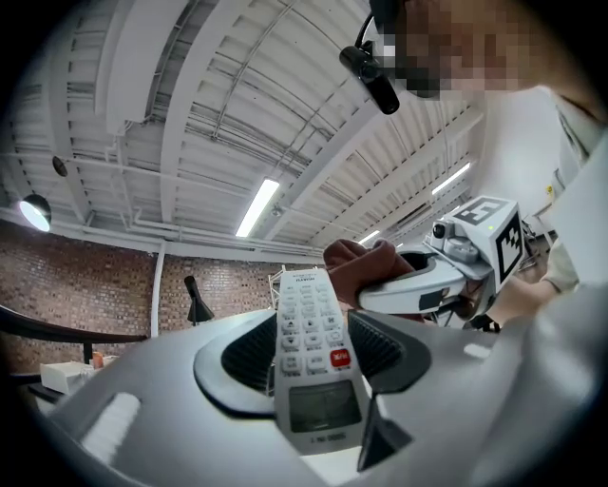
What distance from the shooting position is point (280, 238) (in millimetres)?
3691

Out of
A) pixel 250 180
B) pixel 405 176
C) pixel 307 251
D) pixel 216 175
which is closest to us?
pixel 216 175

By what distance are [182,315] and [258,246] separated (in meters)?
1.890

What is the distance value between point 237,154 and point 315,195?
1565mm

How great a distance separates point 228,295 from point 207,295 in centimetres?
37.3

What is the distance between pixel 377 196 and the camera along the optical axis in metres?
2.922

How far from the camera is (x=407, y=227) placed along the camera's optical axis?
14.667 ft

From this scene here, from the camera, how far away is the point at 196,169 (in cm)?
160.2

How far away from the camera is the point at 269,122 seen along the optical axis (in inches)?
56.13

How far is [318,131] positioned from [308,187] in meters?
0.813

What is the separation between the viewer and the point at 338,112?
4.904 ft

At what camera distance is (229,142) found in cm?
147.1

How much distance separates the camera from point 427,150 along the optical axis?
6.939 feet

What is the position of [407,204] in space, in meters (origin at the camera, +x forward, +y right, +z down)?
(3.767, 2.965, -1.104)

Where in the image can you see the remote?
(311, 347)

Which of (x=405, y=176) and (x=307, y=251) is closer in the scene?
(x=405, y=176)

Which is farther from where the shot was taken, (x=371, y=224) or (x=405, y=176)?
(x=371, y=224)

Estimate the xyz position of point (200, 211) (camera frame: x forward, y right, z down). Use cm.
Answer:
(223.1, -192.5, -52.7)
